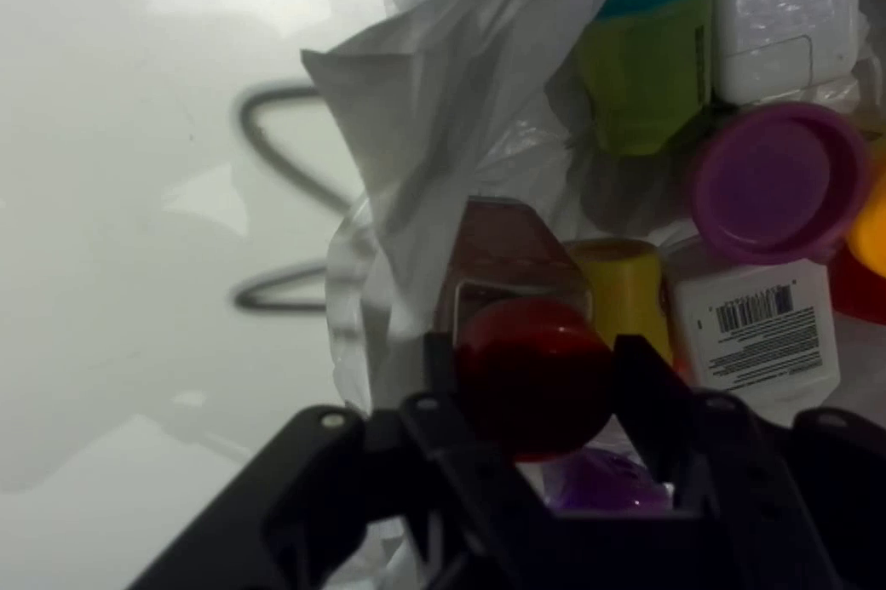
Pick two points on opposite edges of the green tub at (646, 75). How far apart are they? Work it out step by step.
Real size ≈ 4.1 cm
Edges: (577, 64), (713, 67)
Size in pixels = √((713 - 577)² + (67 - 64)²) = 136 px
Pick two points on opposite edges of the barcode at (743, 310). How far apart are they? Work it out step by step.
Real size ≈ 2.7 cm
Edges: (718, 319), (791, 296)
Size in pixels = √((791 - 718)² + (319 - 296)²) = 77 px
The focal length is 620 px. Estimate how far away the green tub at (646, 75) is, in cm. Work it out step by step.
Depth = focal length × real size / size in pixels = 620 × 4.1 / 136 = 18.7 cm
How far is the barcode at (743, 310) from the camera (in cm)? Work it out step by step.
Depth = focal length × real size / size in pixels = 620 × 2.7 / 77 = 21.7 cm
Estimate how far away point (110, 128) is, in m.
0.239
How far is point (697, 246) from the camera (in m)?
0.234
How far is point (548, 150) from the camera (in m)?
0.234
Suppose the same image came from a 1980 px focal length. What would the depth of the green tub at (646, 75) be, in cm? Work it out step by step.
Depth = focal length × real size / size in pixels = 1980 × 4.1 / 136 = 59.7 cm
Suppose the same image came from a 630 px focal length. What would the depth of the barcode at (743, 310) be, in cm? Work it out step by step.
Depth = focal length × real size / size in pixels = 630 × 2.7 / 77 = 22.1 cm
